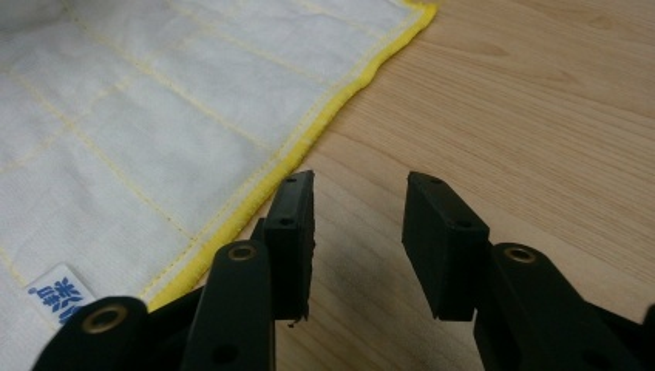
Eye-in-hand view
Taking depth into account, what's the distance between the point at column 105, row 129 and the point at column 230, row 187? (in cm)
6.9 cm
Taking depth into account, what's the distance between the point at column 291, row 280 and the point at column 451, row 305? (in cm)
3.4 cm
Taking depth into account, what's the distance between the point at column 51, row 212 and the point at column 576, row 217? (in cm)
20.2 cm
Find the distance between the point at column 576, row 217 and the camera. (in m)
0.130 m
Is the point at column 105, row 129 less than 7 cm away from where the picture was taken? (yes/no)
no
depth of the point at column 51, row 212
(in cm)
12.6 cm
